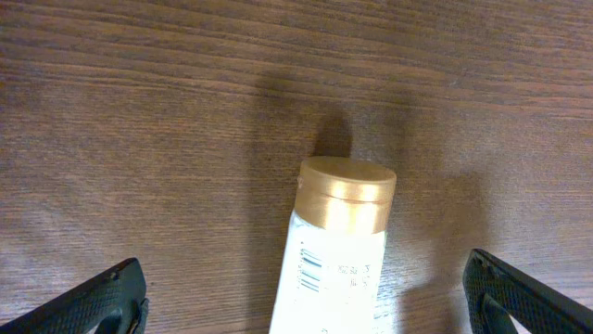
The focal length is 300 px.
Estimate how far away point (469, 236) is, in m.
0.217
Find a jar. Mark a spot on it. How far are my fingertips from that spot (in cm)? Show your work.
Where the fingertips would meet: pixel (294, 274), depth ≈ 9.5 cm
Jar: pixel (328, 287), depth ≈ 14.4 cm
Ahead = object depth - fingertip depth = 14.4 - 9.5 = 4.9 cm
Right of the fingertips ≈ 1.6 cm
Down from the fingertips ≈ 2.4 cm
Distance = sqrt(ahead^2 + right^2 + down^2) = sqrt(4.9^2 + 1.6^2 + 2.4^2) = 5.7 cm
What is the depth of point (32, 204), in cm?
14.6
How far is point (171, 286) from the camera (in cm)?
17.4
